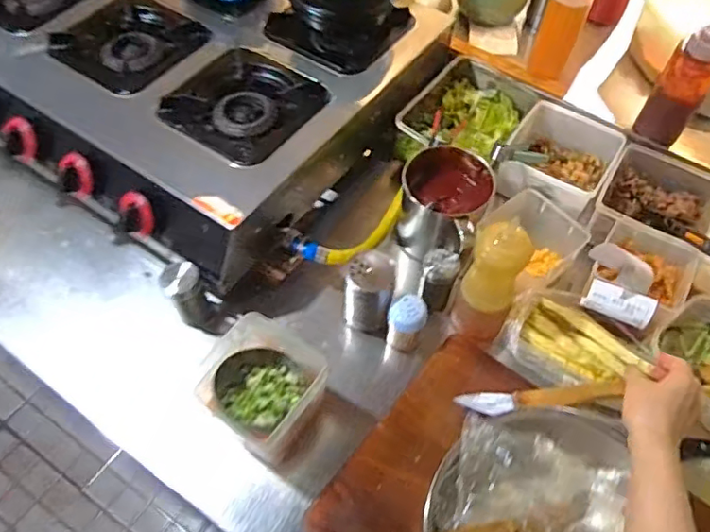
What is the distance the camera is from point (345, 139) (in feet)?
2.597

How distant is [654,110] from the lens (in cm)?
82.3

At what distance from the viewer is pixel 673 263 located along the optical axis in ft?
2.450

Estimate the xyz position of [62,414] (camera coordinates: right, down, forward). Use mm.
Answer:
(-749, 385, 1462)

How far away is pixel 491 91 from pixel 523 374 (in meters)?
0.483

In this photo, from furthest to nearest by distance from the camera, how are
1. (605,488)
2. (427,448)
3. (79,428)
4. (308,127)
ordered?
(79,428), (308,127), (427,448), (605,488)

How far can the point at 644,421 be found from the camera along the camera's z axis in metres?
0.470

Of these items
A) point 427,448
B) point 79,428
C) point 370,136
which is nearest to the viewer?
point 427,448

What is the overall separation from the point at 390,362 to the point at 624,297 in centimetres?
31.3

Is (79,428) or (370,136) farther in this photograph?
(79,428)

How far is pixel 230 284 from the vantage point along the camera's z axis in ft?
2.390

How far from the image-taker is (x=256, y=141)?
77.5cm

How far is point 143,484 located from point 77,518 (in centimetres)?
16.0

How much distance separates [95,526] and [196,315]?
0.898 meters

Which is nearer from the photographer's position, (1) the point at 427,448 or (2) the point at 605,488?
(2) the point at 605,488

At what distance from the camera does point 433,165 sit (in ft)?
2.568

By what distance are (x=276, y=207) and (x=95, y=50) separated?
388 mm

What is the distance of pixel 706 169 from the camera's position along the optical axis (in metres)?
0.821

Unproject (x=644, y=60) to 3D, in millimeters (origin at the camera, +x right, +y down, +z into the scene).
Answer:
(476, -336, 933)

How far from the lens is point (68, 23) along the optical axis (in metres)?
0.893

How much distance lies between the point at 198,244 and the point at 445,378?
1.147 ft

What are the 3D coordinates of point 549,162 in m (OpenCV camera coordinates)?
(0.311, -0.163, 0.900)

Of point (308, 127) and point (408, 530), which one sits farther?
point (308, 127)
